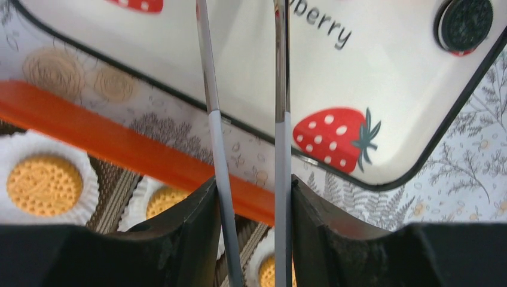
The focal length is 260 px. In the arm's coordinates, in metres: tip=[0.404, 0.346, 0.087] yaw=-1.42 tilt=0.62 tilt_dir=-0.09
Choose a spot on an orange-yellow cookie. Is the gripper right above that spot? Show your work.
Orange-yellow cookie: at (45, 180)
Where the gripper would land: (240, 143)
Gap right in the image ≈ -0.150 m
Gap up in the image ≈ -0.019 m
Image right, in the arm's axes = (cos(yaw), sin(yaw)) = (cos(-1.42), sin(-1.42)) = (0.150, -0.989)
Image up, in the arm's axes = (-sin(yaw), cos(yaw)) = (0.989, 0.150)
Move = gap right × image right + gap up × image up = -0.150 × (0.150, -0.989) + (-0.019) × (0.989, 0.150) = (-0.041, 0.145) m
New position = tip + move = (0.404, 0.346) + (-0.041, 0.145) = (0.363, 0.491) m
Length of the move = √((-0.041)² + 0.145²) = 0.151 m
Lined up (within 0.02 m)? 0.151 ≥ 0.02, so no
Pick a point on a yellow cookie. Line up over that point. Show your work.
Yellow cookie: at (266, 271)
Where the gripper would land: (240, 143)
Gap right in the image ≈ 0.021 m
Gap up in the image ≈ -0.127 m
Image right, in the arm's axes = (cos(yaw), sin(yaw)) = (cos(-1.42), sin(-1.42)) = (0.150, -0.989)
Image up, in the arm's axes = (-sin(yaw), cos(yaw)) = (0.989, 0.150)
Move = gap right × image right + gap up × image up = 0.021 × (0.150, -0.989) + (-0.127) × (0.989, 0.150) = (-0.122, -0.040) m
New position = tip + move = (0.404, 0.346) + (-0.122, -0.040) = (0.282, 0.306) m
Length of the move = √((-0.122)² + (-0.040)²) = 0.128 m
Already lined up (within 0.02 m)? 0.128 ≥ 0.02, so no
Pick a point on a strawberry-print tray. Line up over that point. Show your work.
Strawberry-print tray: at (382, 86)
Where the gripper would land: (240, 143)
Gap right in the image ≈ 0.127 m
Gap up in the image ≈ 0.046 m
Image right, in the arm's axes = (cos(yaw), sin(yaw)) = (cos(-1.42), sin(-1.42)) = (0.150, -0.989)
Image up, in the arm's axes = (-sin(yaw), cos(yaw)) = (0.989, 0.150)
Move = gap right × image right + gap up × image up = 0.127 × (0.150, -0.989) + 0.046 × (0.989, 0.150) = (0.065, -0.119) m
New position = tip + move = (0.404, 0.346) + (0.065, -0.119) = (0.469, 0.227) m
Length of the move = √(0.065² + (-0.119)²) = 0.136 m
Already lined up (within 0.02 m)? 0.136 ≥ 0.02, so no
